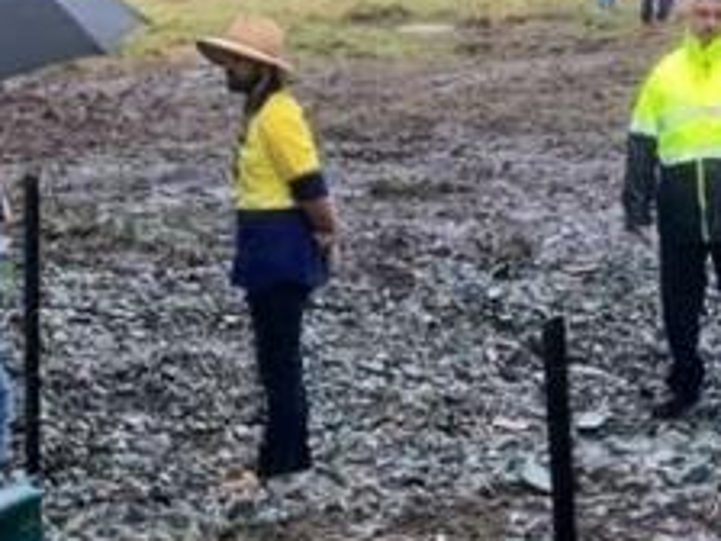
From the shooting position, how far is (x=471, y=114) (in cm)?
1651

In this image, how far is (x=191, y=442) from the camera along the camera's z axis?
26.6 ft

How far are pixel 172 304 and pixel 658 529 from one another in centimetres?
421

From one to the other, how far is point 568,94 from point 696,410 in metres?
9.21

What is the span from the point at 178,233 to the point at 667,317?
441 cm

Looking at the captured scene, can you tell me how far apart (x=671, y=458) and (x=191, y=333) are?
3036 millimetres

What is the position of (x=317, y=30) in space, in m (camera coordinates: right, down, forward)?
(-0.44, -2.44, 22.28)

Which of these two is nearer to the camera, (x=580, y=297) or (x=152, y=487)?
(x=152, y=487)

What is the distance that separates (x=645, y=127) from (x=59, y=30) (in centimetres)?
255

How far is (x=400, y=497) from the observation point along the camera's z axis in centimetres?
696

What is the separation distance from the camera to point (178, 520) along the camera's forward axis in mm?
6774

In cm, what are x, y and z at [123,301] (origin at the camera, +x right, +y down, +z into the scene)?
(-110, 14, 1027)

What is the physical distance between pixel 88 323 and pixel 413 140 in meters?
5.95

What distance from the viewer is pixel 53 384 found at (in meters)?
8.79

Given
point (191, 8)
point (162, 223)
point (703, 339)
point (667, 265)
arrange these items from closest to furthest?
point (667, 265)
point (703, 339)
point (162, 223)
point (191, 8)

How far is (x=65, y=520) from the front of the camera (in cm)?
681

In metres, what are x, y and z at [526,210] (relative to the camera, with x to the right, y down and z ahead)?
(0.96, -0.34, 12.62)

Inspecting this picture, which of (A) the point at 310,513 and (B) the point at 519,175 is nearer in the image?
(A) the point at 310,513

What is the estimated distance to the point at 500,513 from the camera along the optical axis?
6.72 metres

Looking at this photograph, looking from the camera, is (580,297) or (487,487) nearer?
(487,487)

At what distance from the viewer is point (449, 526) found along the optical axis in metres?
6.60

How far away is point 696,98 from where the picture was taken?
7801 millimetres

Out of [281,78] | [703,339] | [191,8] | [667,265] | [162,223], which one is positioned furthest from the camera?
[191,8]
